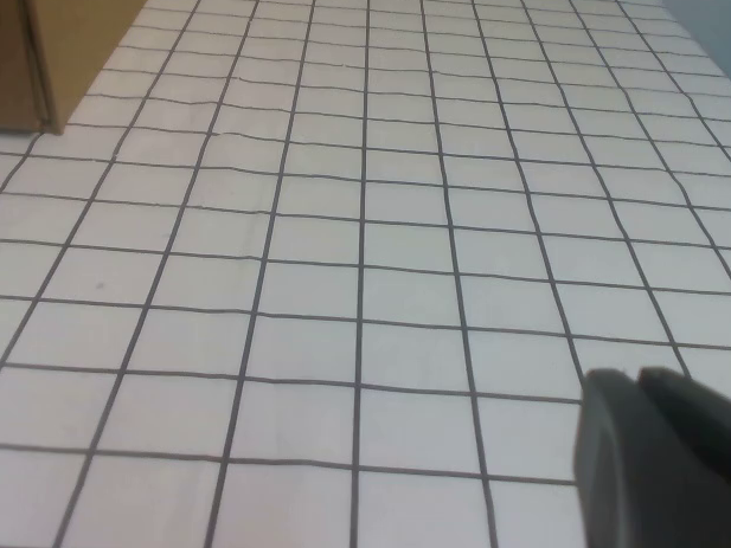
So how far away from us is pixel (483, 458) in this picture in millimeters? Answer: 267 mm
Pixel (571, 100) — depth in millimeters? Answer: 512 mm
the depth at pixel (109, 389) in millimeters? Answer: 278 mm
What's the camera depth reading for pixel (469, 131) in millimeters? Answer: 464 mm
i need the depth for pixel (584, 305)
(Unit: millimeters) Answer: 339 mm
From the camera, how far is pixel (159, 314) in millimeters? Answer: 312 mm
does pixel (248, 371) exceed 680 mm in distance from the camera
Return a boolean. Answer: false
